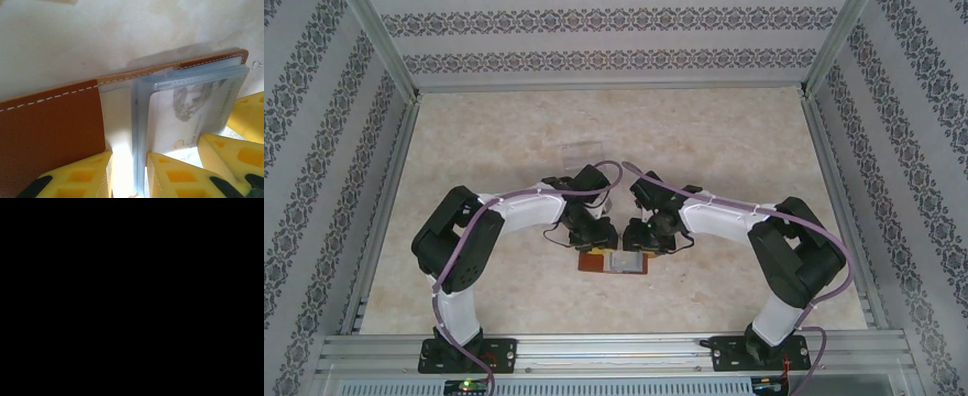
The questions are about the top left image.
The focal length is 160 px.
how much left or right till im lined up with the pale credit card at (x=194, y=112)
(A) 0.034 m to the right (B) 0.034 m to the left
A
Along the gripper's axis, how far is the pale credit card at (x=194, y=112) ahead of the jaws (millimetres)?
6 mm
